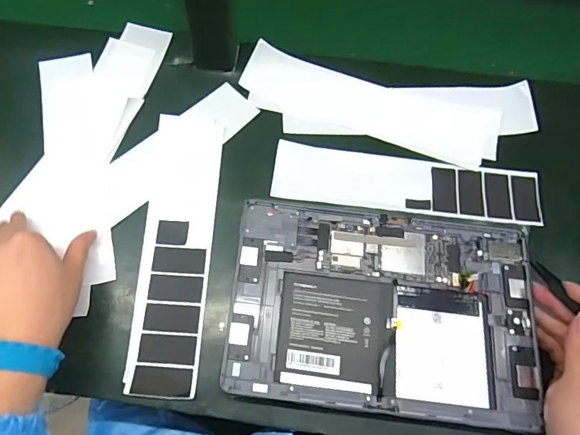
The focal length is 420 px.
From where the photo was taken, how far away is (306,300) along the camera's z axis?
36.2 cm

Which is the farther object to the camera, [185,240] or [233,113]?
[233,113]

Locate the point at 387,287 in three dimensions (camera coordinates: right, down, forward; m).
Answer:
(0.084, 0.060, 0.372)

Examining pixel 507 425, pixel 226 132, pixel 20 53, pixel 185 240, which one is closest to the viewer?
pixel 507 425

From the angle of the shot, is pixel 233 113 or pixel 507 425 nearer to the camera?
pixel 507 425

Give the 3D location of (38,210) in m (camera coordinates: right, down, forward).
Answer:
(-0.241, -0.007, 0.385)

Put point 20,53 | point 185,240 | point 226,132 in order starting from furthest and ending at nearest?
1. point 20,53
2. point 226,132
3. point 185,240

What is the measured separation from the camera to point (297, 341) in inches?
13.75

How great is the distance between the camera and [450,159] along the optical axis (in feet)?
1.487

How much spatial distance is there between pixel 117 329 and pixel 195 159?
0.182 metres

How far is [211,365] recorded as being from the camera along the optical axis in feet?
1.177

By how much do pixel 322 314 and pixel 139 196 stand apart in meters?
0.211

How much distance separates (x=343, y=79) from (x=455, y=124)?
0.428 ft

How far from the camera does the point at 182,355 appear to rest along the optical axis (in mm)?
361

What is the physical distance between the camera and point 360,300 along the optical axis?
368 millimetres

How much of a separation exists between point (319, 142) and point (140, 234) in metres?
0.209

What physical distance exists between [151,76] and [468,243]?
0.369 metres

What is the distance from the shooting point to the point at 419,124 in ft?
1.532

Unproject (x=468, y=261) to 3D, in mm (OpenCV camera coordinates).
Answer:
(158, 40, 389)

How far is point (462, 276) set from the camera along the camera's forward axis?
15.10 inches

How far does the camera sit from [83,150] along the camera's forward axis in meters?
0.422

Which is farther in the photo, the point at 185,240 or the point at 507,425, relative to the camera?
the point at 185,240

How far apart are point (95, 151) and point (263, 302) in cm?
23.7
